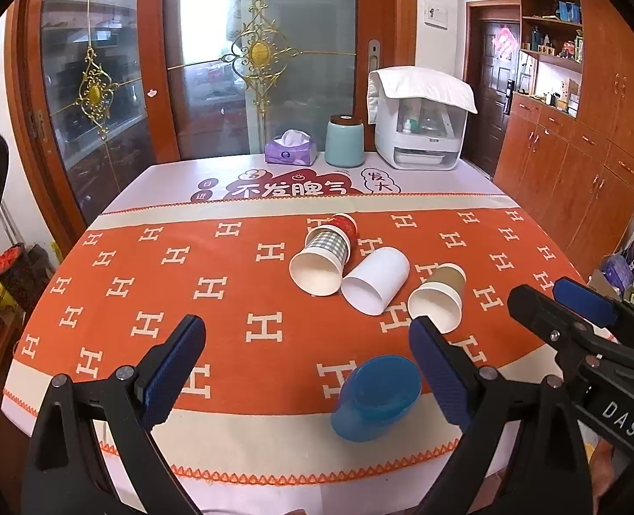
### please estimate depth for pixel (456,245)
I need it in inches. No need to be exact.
Its depth is about 18 in.

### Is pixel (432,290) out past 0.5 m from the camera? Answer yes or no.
No.

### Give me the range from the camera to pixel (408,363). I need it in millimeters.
191 mm, roughly.

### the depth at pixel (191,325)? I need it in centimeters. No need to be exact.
Pixel (191,325) sits about 10 cm away.

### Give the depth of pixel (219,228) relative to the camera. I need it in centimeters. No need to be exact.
Close to 48 cm.

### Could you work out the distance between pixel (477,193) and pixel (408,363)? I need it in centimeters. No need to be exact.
About 63 cm.

